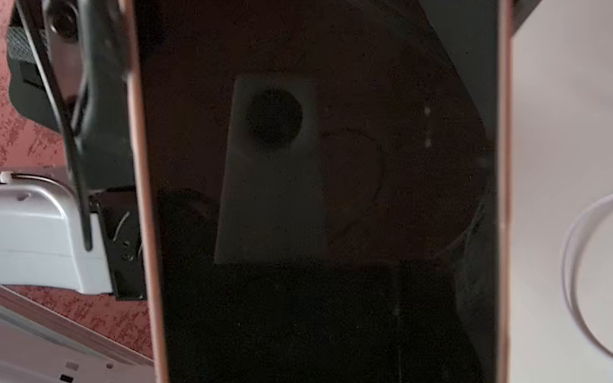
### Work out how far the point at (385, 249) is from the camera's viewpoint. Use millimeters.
About 108 millimeters from the camera.

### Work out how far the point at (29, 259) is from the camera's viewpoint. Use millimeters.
About 258 millimeters from the camera.

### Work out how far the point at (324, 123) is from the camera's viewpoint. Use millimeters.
About 102 millimeters from the camera.

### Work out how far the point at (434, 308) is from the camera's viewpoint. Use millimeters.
About 109 millimeters from the camera.

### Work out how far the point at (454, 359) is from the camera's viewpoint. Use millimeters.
About 109 millimeters from the camera.

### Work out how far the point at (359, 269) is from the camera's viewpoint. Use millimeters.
About 108 millimeters from the camera.

